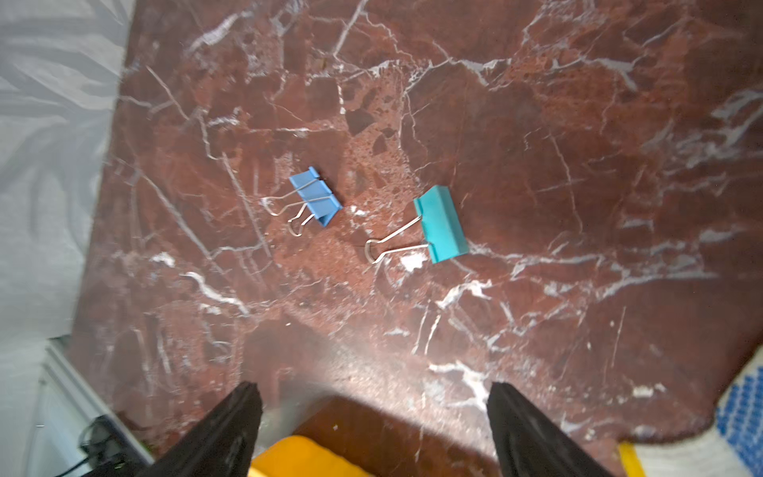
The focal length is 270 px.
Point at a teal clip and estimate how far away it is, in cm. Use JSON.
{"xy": [446, 244], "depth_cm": 19.5}
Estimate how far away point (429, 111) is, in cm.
22.1
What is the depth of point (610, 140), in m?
0.172
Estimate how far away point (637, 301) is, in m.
0.163
